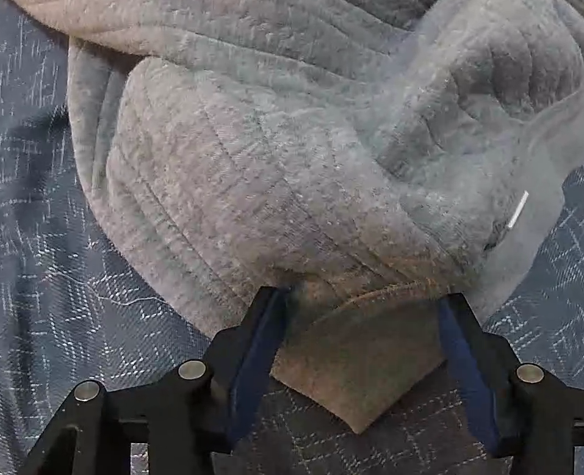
Q: If I'm looking through this camera, how far away is the surface at <396, 389>?
A: 10.6cm
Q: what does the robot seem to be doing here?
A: it looks like it's grasping or handling a piece of soft grey fabric.
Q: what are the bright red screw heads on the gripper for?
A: the round screw heads on the gripper aren't red, they're a silvery metal colour.
Q: From the surface at <468, 259>, how far is the grey quilted garment at <299, 76>?
A: 7.8cm
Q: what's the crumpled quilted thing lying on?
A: a dark blue fabric surface
